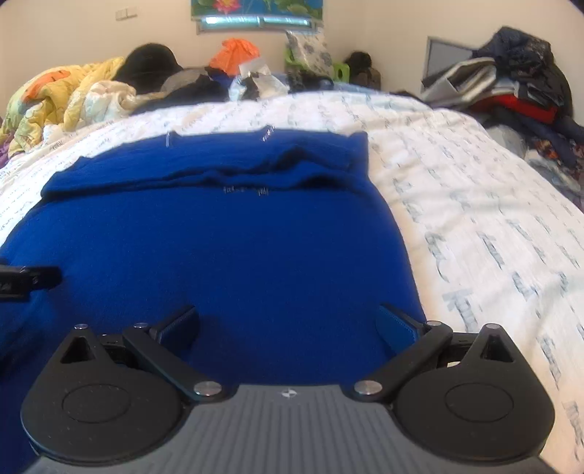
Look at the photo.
Tell me which of the spot at <400, 288> and the blue sweater @ <226, 252> sits nearer to the lens. Answer in a sentence.
Answer:
Looking at the spot at <400, 288> and the blue sweater @ <226, 252>, the camera sits closer to the spot at <400, 288>.
depth from camera for the white printed bedsheet @ <493, 226>
In m, please. Answer in a sentence.
Answer:
The picture puts the white printed bedsheet @ <493, 226> at a depth of 0.225 meters.
Where along the depth axis is the spot at <96, 122>, counting from the camera? In m, please. Answer in a sentence.
Answer:
The depth of the spot at <96, 122> is 0.652 meters.
